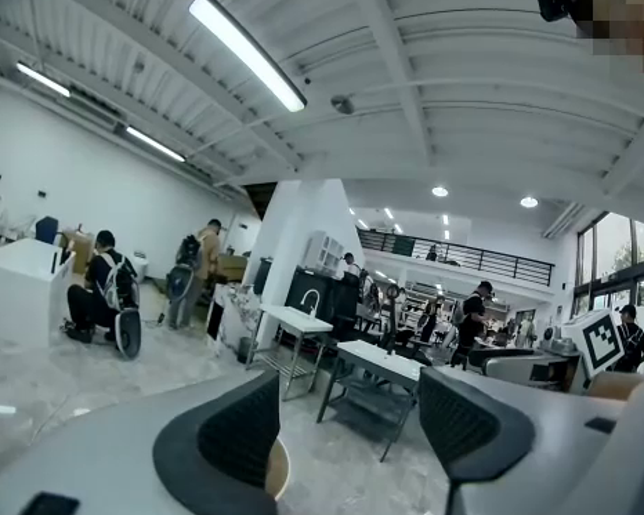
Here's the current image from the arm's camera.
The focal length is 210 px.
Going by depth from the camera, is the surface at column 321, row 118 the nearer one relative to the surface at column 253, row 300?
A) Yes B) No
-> A) Yes
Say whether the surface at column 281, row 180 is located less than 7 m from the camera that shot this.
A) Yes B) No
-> A) Yes
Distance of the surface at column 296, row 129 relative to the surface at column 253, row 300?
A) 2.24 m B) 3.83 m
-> A) 2.24 m
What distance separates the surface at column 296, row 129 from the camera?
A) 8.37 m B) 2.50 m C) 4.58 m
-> B) 2.50 m
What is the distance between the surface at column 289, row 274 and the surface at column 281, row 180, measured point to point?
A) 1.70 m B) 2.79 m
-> A) 1.70 m
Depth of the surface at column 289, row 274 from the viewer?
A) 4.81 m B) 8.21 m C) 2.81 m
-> C) 2.81 m
